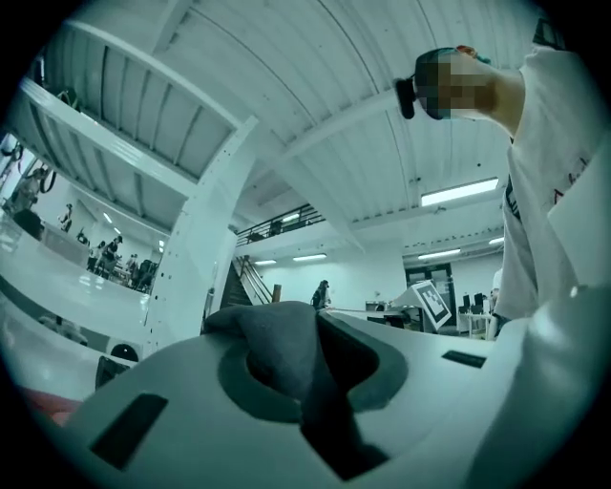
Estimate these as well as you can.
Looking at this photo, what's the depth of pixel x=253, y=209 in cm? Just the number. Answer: 712
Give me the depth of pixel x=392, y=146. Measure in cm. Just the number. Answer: 141
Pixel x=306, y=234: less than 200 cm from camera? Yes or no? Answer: no
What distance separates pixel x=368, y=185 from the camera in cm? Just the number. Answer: 207
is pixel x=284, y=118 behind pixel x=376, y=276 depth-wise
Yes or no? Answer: no
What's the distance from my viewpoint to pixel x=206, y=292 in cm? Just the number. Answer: 71
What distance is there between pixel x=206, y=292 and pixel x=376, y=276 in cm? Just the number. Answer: 364
